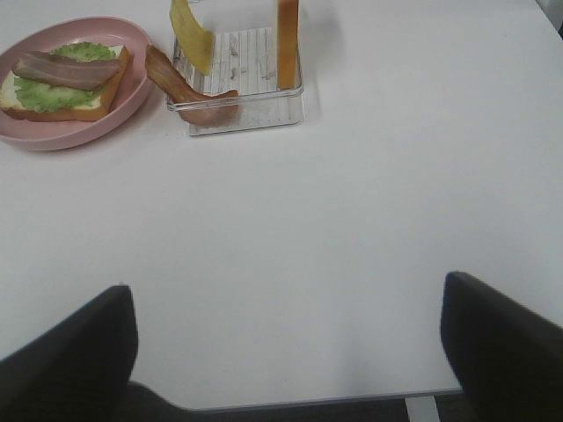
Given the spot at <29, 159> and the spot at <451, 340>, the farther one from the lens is the spot at <29, 159>.
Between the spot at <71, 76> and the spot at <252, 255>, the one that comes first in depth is the spot at <252, 255>.
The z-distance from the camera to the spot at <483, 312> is 9.9 cm.
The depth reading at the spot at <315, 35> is 52.4 cm.
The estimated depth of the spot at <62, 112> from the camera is 46.8 cm.
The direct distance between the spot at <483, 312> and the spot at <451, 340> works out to 2.0 cm.
